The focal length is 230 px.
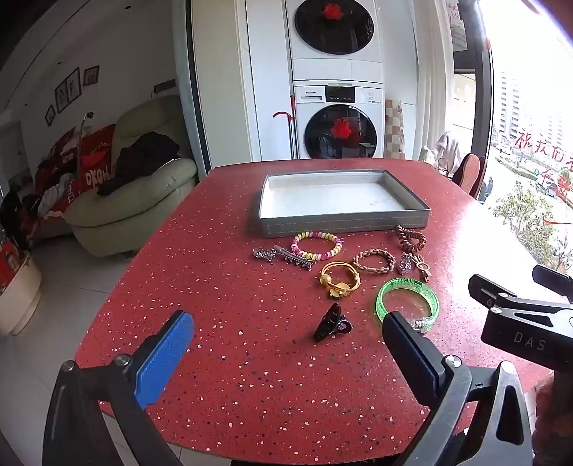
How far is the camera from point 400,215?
1.101ft

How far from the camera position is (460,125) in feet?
3.860

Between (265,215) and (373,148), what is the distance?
1319mm

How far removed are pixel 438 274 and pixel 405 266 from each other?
0.053 metres

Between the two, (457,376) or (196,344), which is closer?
(457,376)

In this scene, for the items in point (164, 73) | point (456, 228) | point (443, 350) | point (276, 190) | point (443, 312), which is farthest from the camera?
point (164, 73)

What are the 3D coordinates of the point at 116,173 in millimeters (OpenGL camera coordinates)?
(-1096, 407, -1118)

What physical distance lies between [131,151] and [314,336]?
152.1cm

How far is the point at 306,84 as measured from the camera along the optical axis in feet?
3.983

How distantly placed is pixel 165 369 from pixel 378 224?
1.137 ft

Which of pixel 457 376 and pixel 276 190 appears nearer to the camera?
pixel 457 376

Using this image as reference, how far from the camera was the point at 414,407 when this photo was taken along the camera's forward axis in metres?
0.126

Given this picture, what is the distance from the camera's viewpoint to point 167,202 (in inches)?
41.56

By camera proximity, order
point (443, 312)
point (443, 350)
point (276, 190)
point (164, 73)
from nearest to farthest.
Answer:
point (443, 350)
point (443, 312)
point (276, 190)
point (164, 73)

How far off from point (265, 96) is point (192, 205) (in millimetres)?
1160

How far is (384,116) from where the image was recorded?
1274mm

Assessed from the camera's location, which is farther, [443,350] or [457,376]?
[443,350]

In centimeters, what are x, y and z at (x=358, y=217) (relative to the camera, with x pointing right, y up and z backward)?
(11.1, 2.5, -33.6)

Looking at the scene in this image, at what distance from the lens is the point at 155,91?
1606mm

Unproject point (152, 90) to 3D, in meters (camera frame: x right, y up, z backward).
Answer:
(-1.309, 1.427, -1.607)

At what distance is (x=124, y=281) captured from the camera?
0.960 ft

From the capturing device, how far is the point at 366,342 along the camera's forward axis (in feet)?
0.630

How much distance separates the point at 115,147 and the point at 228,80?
3.886 feet
